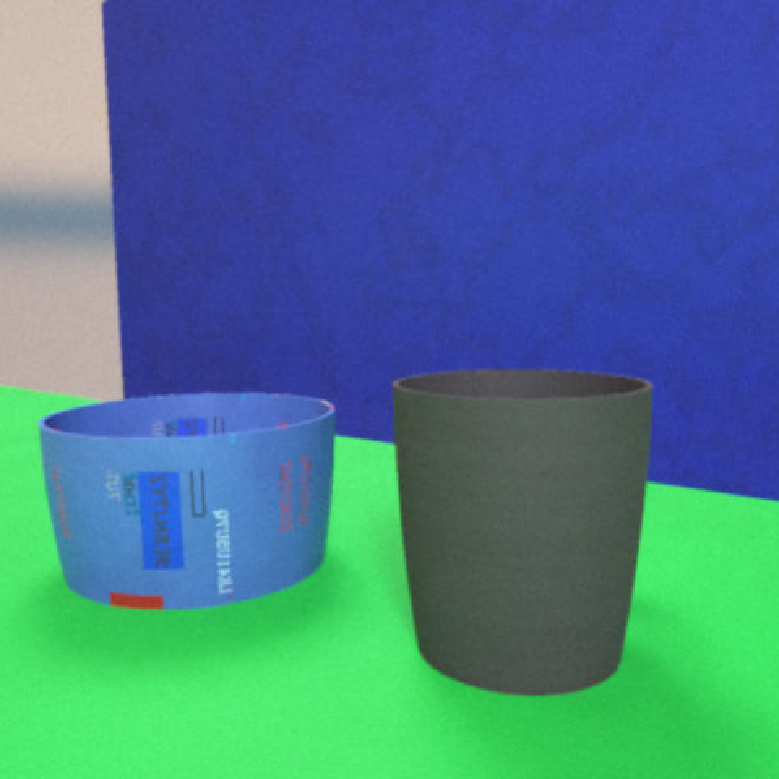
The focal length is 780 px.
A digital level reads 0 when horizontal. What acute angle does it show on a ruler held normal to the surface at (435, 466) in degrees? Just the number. 2
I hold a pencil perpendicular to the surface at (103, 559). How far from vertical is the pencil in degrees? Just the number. 83
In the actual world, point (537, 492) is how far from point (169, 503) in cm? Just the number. 12.2
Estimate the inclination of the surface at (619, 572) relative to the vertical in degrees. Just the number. 6
